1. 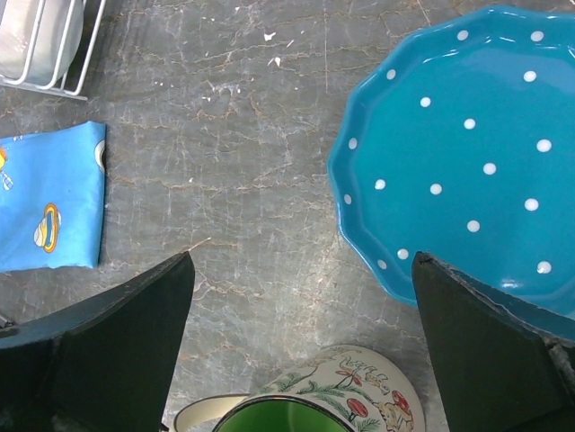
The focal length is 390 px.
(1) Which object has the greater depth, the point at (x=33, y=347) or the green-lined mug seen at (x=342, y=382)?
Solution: the green-lined mug seen at (x=342, y=382)
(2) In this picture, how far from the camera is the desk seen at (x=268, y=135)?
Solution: 32.3 cm
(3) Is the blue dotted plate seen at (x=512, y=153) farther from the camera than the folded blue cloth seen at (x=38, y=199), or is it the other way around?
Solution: the folded blue cloth
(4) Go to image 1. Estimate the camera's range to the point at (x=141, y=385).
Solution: 10.4 cm
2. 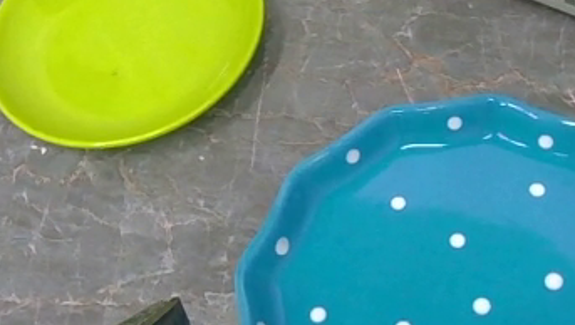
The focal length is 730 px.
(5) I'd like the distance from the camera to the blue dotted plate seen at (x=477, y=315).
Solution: 29.5 cm
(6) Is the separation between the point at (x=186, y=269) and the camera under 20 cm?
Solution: nope
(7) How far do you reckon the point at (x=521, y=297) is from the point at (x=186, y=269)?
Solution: 15.5 cm
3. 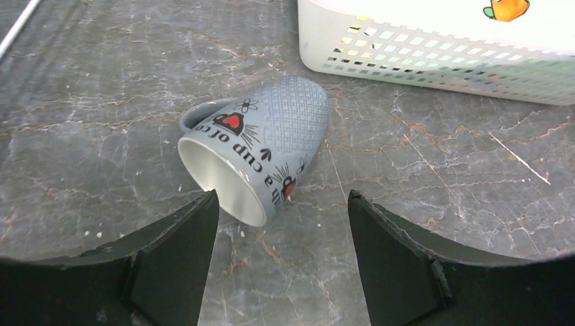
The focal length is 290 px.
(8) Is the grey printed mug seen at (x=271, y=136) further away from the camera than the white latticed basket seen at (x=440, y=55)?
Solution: nope
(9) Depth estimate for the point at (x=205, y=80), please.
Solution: 23.4 cm
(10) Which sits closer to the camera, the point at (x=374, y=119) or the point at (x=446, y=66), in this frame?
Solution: the point at (x=446, y=66)
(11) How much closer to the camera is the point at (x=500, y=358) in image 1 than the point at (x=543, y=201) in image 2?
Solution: 23.4 cm
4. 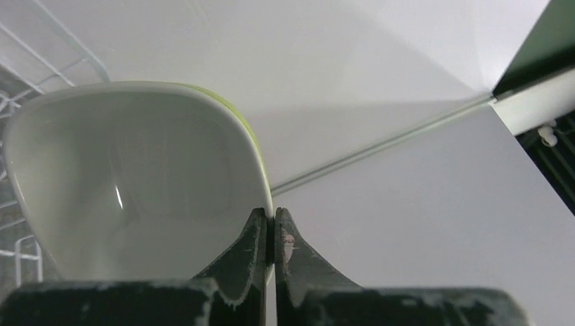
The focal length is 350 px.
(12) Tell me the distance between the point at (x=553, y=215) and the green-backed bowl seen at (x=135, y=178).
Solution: 116.8 cm
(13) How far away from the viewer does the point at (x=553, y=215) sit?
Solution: 99.6 cm
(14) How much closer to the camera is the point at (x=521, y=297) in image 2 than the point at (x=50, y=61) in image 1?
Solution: 7.1 cm
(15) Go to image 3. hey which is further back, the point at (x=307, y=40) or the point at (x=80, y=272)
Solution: the point at (x=307, y=40)
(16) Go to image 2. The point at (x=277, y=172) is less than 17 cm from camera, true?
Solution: nope
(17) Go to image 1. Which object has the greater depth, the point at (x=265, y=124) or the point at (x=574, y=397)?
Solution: the point at (x=265, y=124)
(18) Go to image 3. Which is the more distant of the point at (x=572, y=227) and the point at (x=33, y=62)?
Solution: the point at (x=572, y=227)
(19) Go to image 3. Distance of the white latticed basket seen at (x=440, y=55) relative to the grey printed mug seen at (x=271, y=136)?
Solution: 13.5 cm
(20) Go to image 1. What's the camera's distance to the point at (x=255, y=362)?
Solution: 31.1 cm
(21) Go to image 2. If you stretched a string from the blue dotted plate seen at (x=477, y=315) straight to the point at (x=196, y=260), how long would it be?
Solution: 13.4 cm
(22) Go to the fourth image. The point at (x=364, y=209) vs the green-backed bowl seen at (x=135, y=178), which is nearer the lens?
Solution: the green-backed bowl seen at (x=135, y=178)
